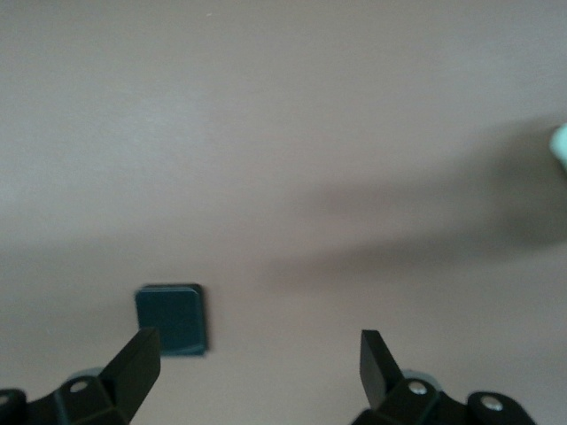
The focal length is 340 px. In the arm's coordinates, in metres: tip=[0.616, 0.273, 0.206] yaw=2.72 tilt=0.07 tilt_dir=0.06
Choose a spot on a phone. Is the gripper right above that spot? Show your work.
Phone: pixel (174, 317)
Going straight down, the gripper lands at: (285, 240)
Gap right in the image ~ -0.123 m
Gap up in the image ~ -0.084 m
Image right, in the arm's axes = (cos(yaw), sin(yaw)) = (cos(2.72), sin(2.72)) = (-0.912, 0.409)
Image up, in the arm's axes = (-sin(yaw), cos(yaw)) = (-0.409, -0.912)
Move = gap right * image right + gap up * image up = -0.123 * (-0.912, 0.409) + (-0.084) * (-0.409, -0.912) = (0.147, 0.026) m
New position = tip + move = (0.616, 0.273) + (0.147, 0.026) = (0.763, 0.299) m
Length of the move = sqrt(0.147**2 + 0.026**2) = 0.149 m
Lined up (within 0.02 m)? 0.149 >= 0.02, so no
